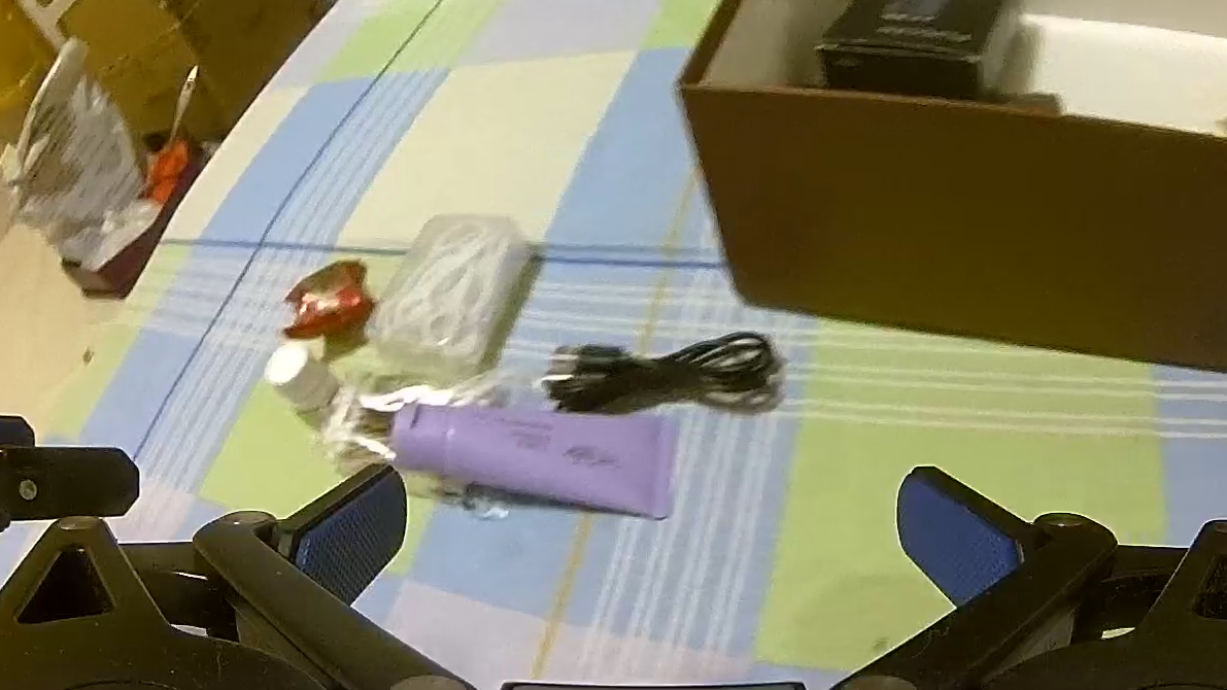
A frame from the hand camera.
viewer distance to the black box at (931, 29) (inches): 13.0
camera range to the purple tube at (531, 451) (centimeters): 29.1
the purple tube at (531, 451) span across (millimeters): 34
